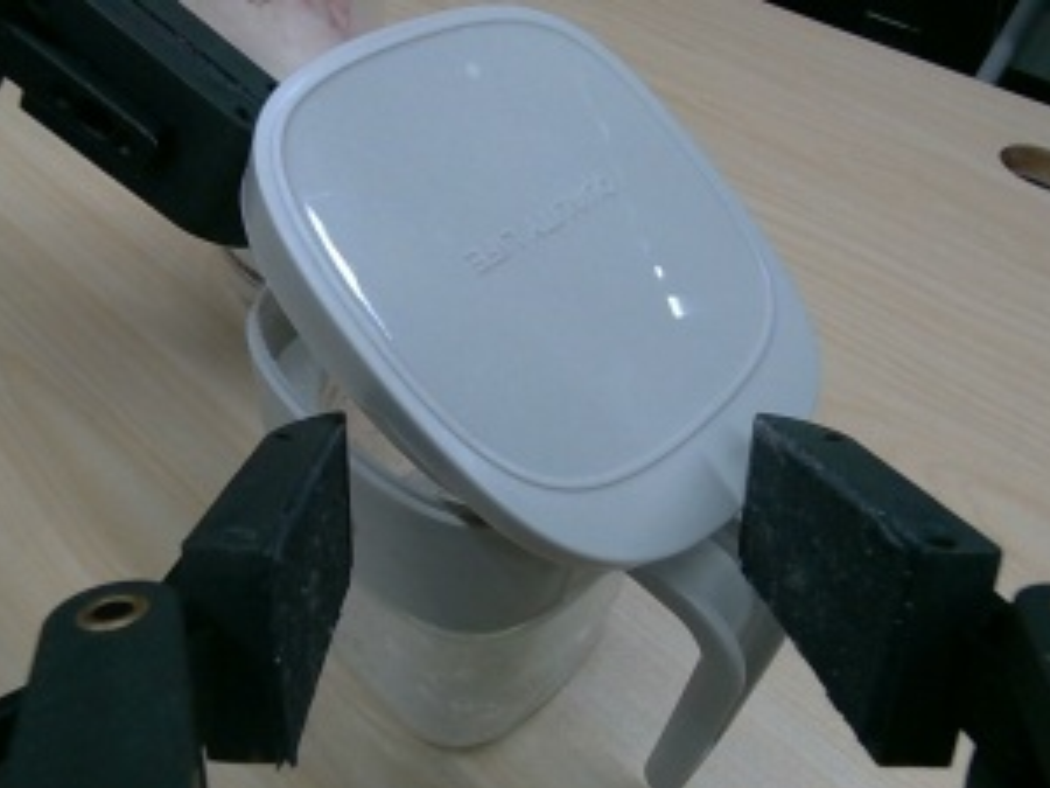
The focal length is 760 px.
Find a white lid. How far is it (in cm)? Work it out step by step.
Location: (526, 278)
Edges: (333, 50), (729, 512)
Size in the image = √((729 - 333)² + (512 - 50)²) = 608 px
True size ≈ 9.1 cm
Depth = focal length × true size / size in the image = 760 × 9.1 / 608 = 11.4 cm
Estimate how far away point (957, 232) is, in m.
0.357
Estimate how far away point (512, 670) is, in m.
0.166
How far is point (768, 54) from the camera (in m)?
0.474
